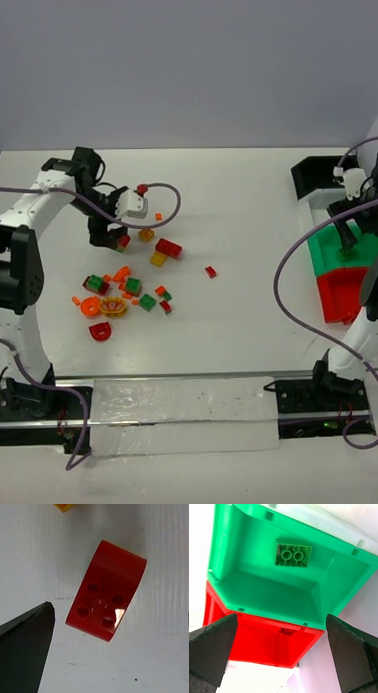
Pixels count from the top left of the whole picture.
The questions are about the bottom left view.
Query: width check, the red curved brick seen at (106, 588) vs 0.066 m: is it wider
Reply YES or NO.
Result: NO
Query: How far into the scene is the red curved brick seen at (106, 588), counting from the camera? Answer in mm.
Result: 168
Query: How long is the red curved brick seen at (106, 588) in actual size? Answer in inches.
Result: 2.3
